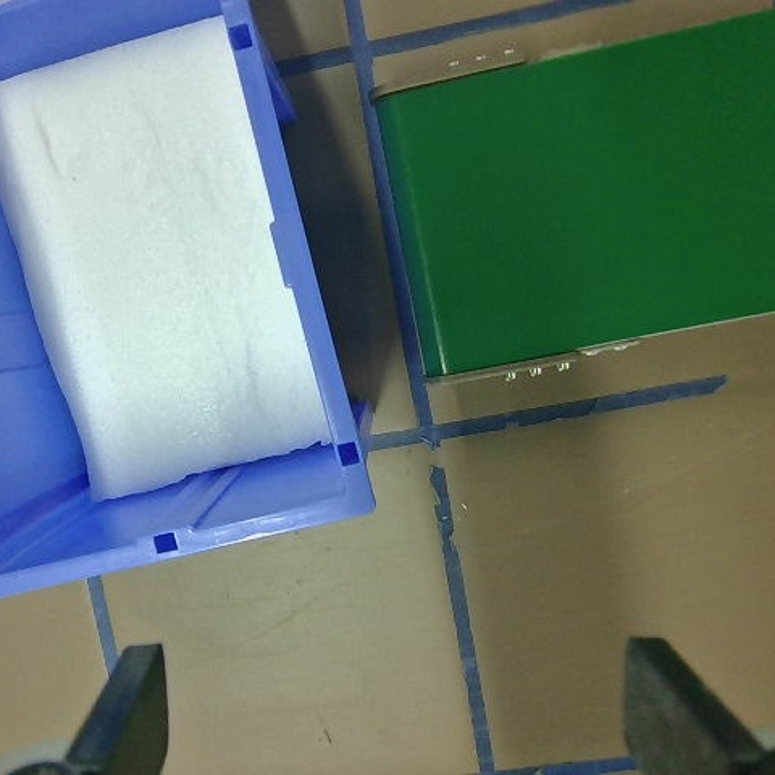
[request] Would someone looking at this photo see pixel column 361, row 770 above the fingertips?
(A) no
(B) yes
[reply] A
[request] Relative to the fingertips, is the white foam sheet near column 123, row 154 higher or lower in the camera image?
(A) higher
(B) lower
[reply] A
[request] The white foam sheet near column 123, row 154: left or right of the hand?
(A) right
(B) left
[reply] B
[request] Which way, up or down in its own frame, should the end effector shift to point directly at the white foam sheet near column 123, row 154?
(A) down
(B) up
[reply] B
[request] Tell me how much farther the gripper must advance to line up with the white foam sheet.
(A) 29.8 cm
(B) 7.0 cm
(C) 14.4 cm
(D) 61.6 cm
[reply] A
